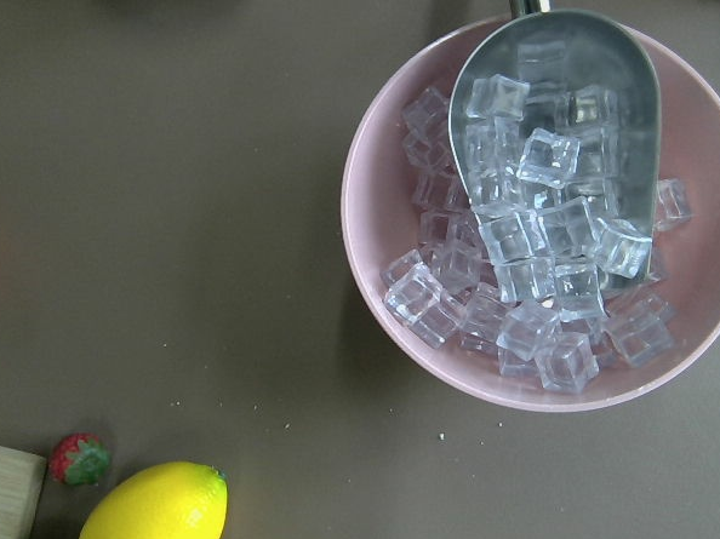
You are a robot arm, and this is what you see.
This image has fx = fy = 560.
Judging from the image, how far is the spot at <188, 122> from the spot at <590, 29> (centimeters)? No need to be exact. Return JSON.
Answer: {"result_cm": 27}
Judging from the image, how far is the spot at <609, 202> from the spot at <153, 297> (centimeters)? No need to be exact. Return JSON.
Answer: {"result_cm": 29}
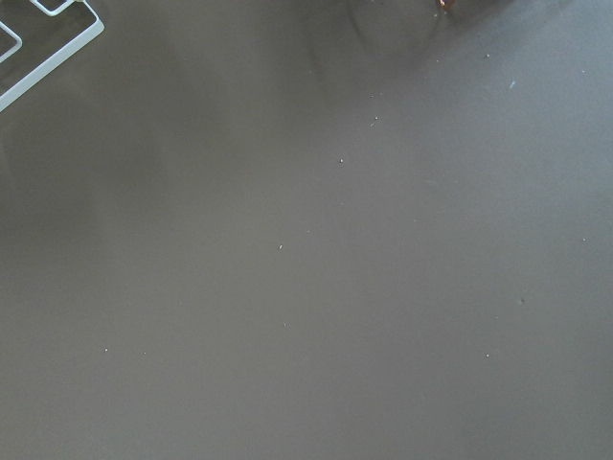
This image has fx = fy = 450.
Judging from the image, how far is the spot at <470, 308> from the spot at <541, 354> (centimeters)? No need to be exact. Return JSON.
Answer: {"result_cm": 8}
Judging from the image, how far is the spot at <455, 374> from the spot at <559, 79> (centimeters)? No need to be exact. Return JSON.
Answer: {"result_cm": 28}
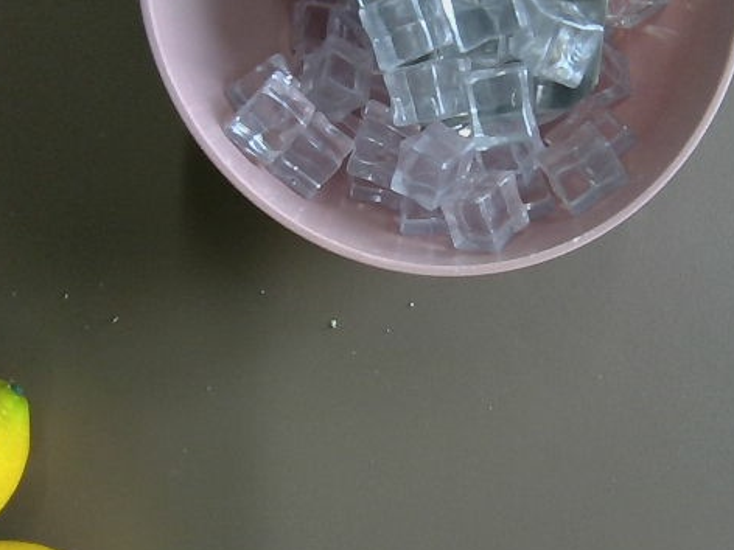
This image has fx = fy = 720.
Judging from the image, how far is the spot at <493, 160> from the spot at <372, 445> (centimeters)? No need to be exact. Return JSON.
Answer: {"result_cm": 15}
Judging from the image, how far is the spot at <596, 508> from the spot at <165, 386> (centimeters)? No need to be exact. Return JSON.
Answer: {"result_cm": 21}
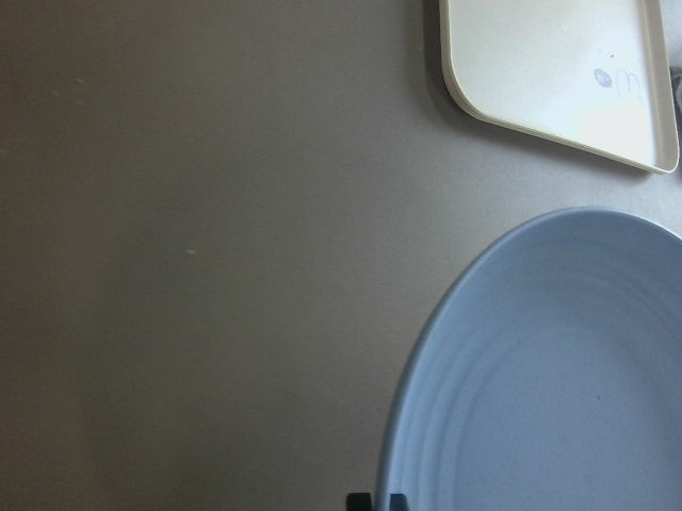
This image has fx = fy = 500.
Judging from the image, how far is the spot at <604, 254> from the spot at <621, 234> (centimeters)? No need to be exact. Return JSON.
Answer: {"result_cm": 1}
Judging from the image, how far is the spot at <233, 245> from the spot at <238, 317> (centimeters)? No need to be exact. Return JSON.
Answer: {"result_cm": 3}
